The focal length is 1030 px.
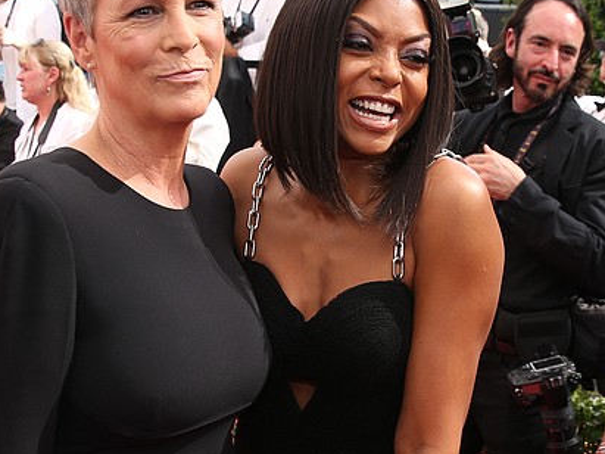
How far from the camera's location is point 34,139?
16.7ft

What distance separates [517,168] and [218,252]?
154cm

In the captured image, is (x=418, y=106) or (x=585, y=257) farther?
(x=585, y=257)

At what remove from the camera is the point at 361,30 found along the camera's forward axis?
1645 mm

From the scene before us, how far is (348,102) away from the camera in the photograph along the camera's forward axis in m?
1.66

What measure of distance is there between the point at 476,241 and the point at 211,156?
2766 mm

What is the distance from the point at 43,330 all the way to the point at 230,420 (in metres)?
0.38

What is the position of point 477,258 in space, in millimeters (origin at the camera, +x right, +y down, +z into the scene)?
(288, 52, 1685)

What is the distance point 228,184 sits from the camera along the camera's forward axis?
6.18ft

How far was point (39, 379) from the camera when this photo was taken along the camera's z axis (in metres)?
1.40

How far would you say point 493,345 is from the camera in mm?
3064

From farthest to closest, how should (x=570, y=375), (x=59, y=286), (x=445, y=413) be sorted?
1. (x=570, y=375)
2. (x=445, y=413)
3. (x=59, y=286)

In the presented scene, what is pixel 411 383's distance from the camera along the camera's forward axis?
1.69 meters

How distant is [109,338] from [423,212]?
0.56 meters

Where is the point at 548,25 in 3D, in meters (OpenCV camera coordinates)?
(0.77, -0.63, 3.18)

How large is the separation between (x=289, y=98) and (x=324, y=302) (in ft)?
1.13

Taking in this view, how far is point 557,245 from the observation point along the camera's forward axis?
2935 millimetres

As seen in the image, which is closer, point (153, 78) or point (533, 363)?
point (153, 78)

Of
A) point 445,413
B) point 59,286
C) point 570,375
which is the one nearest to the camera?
point 59,286

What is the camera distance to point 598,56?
10.4 meters

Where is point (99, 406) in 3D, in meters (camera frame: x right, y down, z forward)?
(-0.28, 0.25, 1.45)

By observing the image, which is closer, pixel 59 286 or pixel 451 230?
pixel 59 286

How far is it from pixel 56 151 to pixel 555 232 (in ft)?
5.68
